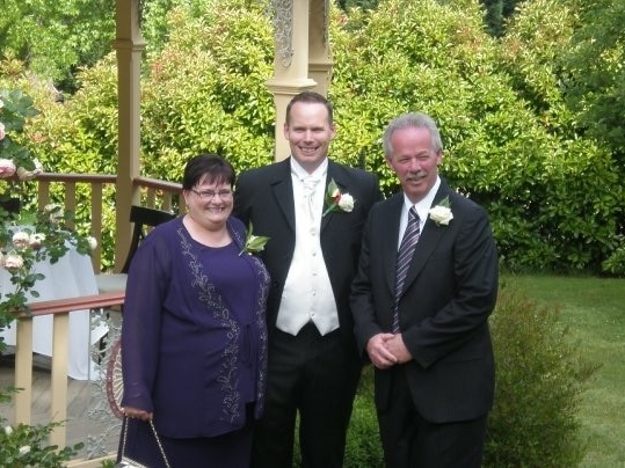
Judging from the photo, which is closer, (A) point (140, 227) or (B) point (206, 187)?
(B) point (206, 187)

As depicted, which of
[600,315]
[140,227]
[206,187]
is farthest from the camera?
[600,315]

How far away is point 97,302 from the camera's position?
19.5ft

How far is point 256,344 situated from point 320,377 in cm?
35

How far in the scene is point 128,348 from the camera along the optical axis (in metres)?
4.81

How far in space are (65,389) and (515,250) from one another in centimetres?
1027

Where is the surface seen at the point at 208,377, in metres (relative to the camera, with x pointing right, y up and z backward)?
(-0.38, -0.53, -4.90)

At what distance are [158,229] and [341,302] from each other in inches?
31.0

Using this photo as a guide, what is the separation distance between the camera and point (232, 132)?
47.6 feet

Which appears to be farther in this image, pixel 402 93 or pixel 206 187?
pixel 402 93

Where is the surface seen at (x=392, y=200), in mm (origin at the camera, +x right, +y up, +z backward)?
(307, 127, -5104)

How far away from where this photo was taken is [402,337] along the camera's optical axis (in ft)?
16.1

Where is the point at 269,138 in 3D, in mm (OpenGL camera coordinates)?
(-473, 1054, -14645)

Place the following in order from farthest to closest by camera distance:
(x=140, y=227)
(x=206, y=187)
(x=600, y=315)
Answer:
1. (x=600, y=315)
2. (x=140, y=227)
3. (x=206, y=187)

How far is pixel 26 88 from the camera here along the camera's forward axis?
15.4 metres

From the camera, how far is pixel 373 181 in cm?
541

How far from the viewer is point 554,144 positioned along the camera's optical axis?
15044mm

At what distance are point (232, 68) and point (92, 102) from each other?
160cm

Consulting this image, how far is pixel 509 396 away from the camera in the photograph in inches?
253

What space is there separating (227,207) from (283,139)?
236 centimetres

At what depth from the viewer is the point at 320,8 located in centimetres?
920

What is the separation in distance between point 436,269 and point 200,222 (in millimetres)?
892
